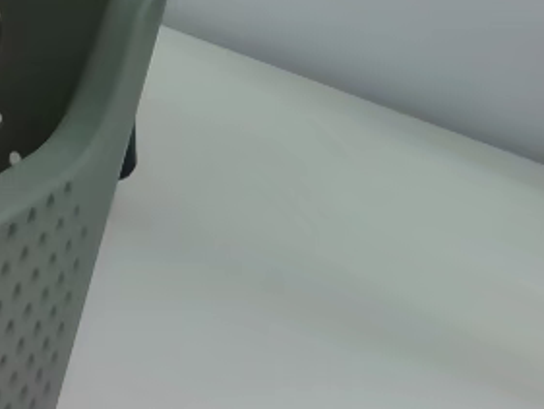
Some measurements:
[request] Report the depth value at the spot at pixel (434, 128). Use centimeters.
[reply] 85.6 centimeters
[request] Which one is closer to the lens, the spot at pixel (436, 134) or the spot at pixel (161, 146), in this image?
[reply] the spot at pixel (161, 146)
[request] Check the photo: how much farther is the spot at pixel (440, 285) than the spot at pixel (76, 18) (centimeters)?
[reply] 27.1 centimeters
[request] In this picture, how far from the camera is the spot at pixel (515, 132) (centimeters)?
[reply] 86.7 centimeters
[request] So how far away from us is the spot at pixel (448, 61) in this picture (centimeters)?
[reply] 86.7 centimeters
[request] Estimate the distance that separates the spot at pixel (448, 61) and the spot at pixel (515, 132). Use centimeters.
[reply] 7.2 centimeters
